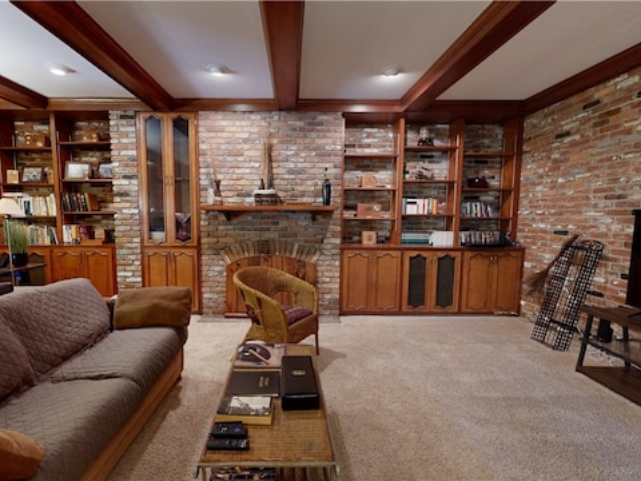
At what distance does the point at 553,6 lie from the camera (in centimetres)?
219

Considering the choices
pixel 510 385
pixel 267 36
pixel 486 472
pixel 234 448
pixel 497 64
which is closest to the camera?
pixel 234 448

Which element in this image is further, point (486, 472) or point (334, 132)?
point (334, 132)

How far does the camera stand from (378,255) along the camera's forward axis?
411 cm

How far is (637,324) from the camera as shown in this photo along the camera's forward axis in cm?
248

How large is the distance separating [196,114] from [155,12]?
1707 mm

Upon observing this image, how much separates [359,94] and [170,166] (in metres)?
2.41

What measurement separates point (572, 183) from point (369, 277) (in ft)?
7.67

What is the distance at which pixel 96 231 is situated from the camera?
3.93m

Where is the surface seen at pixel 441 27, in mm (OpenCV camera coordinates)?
(858, -1545, 2389)

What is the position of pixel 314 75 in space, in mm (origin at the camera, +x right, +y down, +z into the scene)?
(-79, -1620, 3116)

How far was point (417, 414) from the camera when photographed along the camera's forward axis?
2.13 m

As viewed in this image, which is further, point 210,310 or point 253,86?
point 210,310

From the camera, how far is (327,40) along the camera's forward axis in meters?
2.50

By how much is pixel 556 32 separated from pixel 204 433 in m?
3.69

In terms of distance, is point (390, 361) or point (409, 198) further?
point (409, 198)

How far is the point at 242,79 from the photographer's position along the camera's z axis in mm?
3131

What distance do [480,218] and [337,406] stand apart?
324cm

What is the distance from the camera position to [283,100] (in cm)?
346

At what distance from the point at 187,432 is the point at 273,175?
112 inches

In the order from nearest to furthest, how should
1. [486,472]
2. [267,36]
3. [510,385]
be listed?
[486,472], [267,36], [510,385]

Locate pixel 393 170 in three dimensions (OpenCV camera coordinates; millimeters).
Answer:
(948, -944, 4375)

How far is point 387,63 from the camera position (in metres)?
2.93
